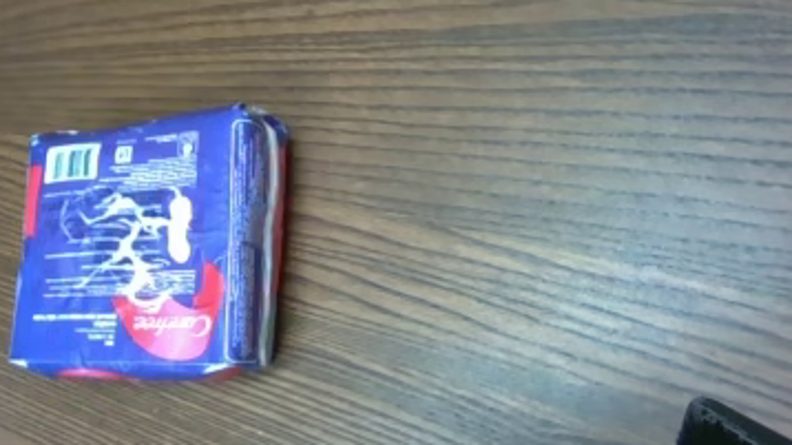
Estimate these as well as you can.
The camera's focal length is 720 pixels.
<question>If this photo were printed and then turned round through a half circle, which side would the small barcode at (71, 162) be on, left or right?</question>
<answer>right</answer>
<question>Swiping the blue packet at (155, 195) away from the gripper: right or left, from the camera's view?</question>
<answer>left</answer>
